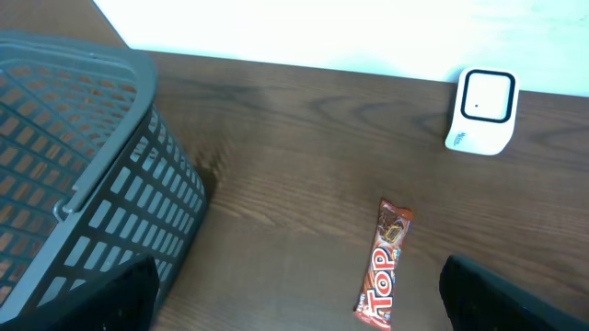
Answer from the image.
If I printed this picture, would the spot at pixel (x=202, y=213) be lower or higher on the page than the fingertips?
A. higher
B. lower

A

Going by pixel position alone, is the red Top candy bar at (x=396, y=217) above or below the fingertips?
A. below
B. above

B

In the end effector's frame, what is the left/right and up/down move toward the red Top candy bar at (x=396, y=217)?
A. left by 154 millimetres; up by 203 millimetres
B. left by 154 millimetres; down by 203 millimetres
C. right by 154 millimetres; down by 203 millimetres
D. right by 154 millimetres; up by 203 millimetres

C

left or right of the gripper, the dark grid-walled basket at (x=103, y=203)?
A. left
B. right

A

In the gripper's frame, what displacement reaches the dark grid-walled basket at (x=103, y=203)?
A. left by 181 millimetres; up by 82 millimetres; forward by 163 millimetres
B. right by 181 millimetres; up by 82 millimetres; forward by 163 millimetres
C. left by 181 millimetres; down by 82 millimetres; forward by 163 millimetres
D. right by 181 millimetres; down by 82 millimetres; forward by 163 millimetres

C

